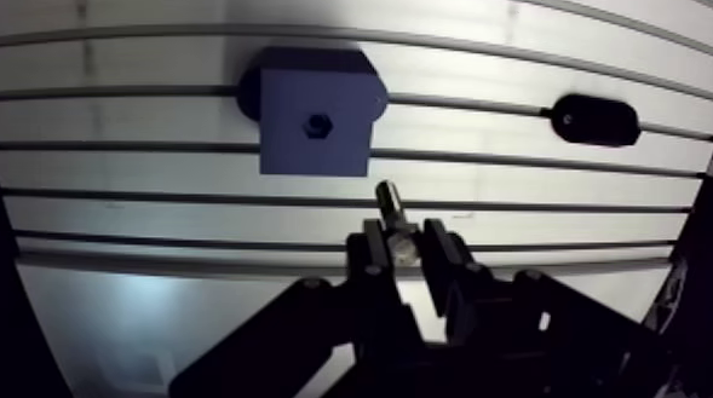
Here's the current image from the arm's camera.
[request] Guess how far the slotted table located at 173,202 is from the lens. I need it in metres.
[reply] roughly 0.395 metres
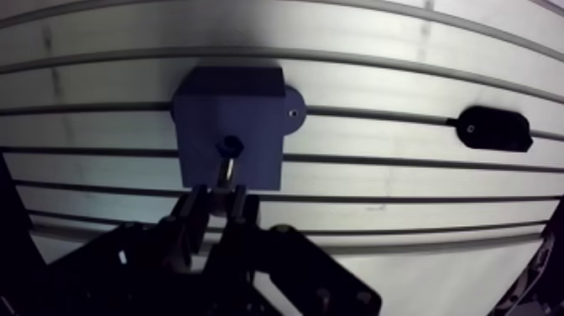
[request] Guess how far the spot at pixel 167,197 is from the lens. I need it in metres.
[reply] roughly 0.331 metres
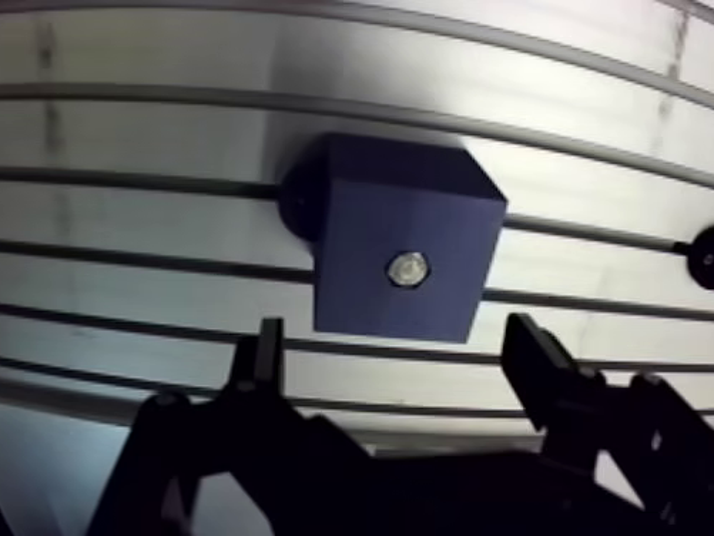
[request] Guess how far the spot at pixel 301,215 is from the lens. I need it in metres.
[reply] roughly 0.280 metres
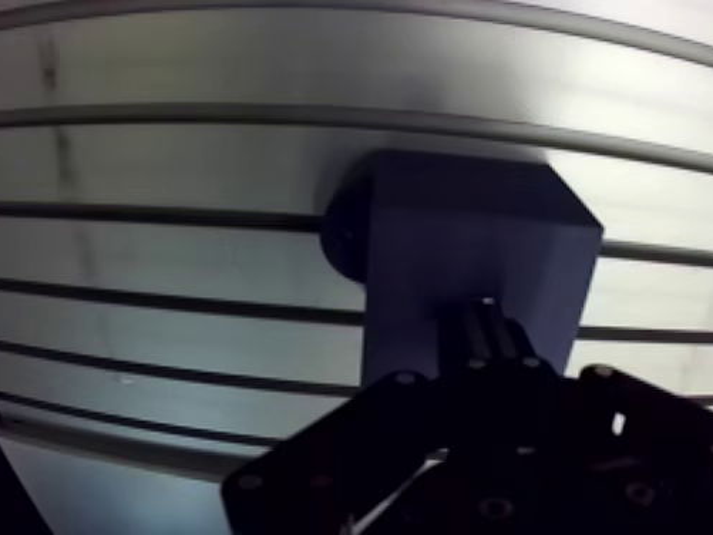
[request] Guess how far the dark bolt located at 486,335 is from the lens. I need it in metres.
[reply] roughly 0.152 metres
